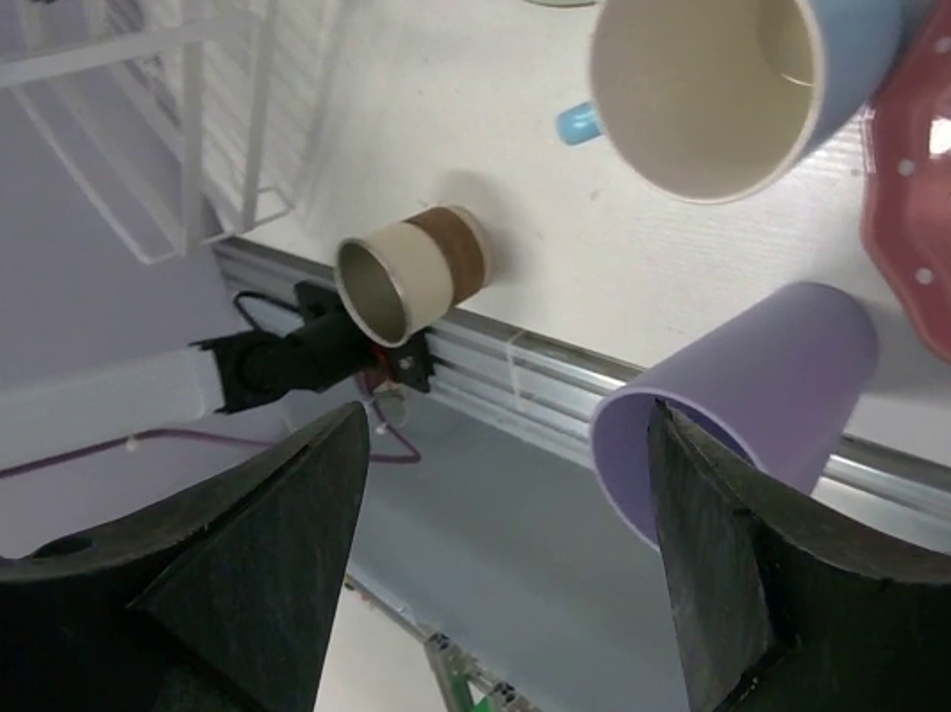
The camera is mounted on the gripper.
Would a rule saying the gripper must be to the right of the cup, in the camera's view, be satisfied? no
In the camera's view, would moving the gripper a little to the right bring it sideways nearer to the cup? yes
